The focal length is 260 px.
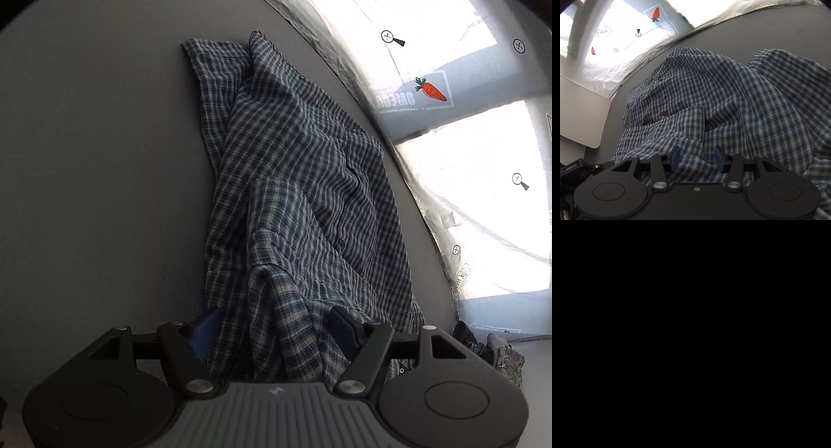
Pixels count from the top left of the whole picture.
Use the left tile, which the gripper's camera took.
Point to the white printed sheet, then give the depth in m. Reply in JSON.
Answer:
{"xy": [483, 207], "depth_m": 0.451}

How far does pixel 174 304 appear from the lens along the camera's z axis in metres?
0.174

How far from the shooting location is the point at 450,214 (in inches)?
20.94

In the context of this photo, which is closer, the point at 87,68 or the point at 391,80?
the point at 87,68

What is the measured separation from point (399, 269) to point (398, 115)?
36.5 centimetres

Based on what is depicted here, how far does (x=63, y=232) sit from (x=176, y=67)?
20.9cm

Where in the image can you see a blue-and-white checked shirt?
[303,193]

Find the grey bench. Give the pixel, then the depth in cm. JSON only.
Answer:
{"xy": [96, 172], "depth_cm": 15.7}

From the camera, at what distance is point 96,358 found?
67 millimetres

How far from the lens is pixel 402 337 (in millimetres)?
88

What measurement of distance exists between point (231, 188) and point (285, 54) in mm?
307

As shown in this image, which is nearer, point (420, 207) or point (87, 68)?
point (87, 68)

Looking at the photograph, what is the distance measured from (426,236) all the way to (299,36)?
20.60 inches

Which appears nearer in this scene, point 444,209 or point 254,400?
point 254,400

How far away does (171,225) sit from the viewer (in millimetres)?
187

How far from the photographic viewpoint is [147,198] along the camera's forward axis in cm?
18.0

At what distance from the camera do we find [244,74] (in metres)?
0.264

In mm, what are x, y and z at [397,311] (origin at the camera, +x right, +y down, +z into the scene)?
(183, 100, 339)

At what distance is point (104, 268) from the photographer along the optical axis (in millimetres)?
149

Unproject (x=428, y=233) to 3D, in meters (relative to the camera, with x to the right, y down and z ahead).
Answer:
(0.370, -0.024, 0.532)
